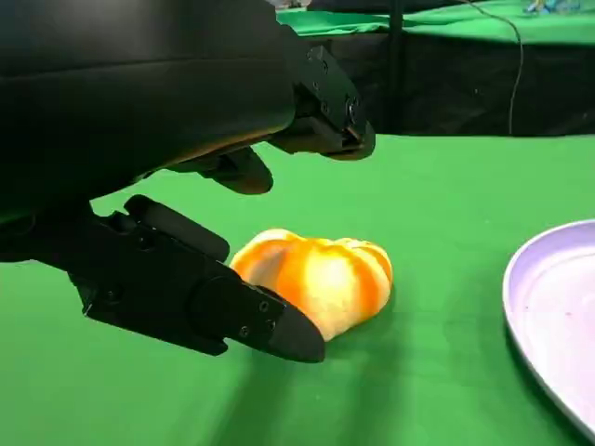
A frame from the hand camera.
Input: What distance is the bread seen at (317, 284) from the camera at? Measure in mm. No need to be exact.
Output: 190 mm
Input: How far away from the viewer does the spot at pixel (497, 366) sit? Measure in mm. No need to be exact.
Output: 196 mm
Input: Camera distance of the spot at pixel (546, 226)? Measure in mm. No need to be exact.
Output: 299 mm
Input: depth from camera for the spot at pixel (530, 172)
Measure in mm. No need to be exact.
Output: 381 mm
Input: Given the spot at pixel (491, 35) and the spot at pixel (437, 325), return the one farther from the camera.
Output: The spot at pixel (491, 35)
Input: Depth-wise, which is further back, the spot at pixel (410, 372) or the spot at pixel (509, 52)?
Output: The spot at pixel (509, 52)
